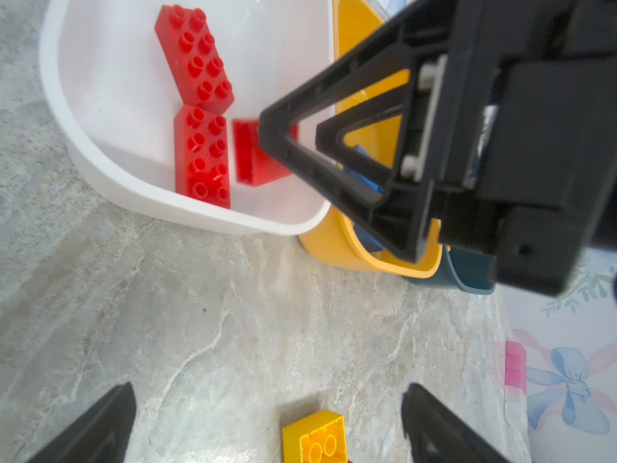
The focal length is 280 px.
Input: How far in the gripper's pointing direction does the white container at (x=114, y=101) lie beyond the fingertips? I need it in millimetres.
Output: 132 millimetres in the pointing direction.
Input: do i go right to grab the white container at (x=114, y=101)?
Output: no
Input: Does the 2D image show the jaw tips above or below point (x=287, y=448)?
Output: In the 2D image, the jaw tips are above point (x=287, y=448).
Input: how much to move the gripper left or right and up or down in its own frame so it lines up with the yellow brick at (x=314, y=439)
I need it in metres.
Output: It's 0.035 metres right and 0.124 metres down in the gripper's frame.
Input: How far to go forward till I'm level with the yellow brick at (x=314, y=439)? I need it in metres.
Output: 0.058 metres.
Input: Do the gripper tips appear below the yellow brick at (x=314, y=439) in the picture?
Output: No.
